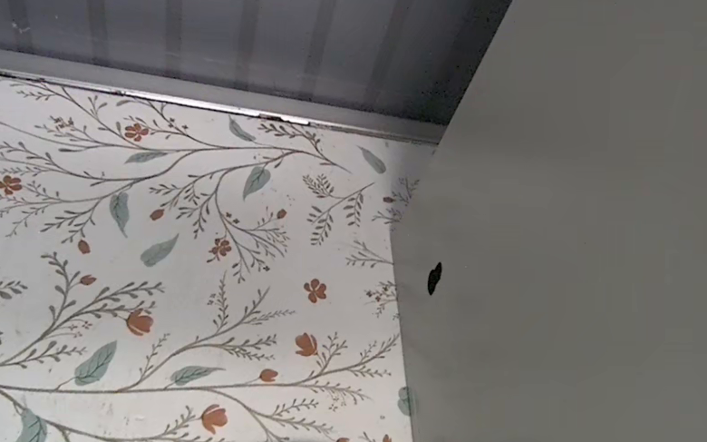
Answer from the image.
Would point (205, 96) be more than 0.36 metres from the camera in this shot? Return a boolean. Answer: True
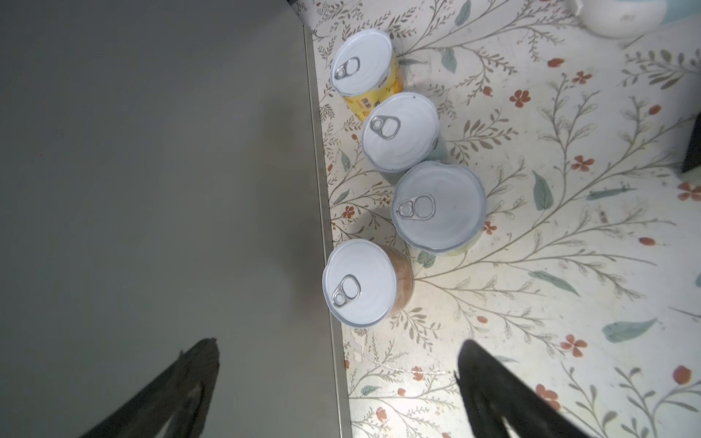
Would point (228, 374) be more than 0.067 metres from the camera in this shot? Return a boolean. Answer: True
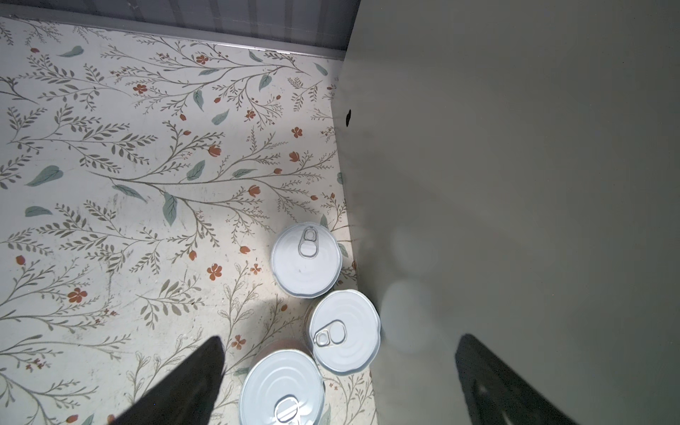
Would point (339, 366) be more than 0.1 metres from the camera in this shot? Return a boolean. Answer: True
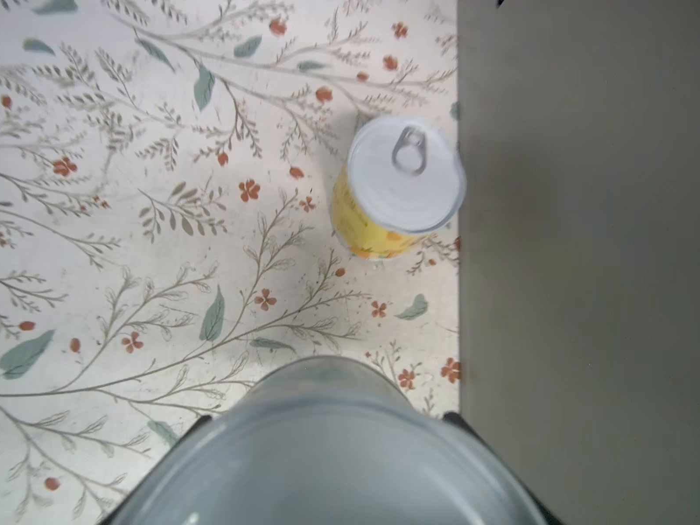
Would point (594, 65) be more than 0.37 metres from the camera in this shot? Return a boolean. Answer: False
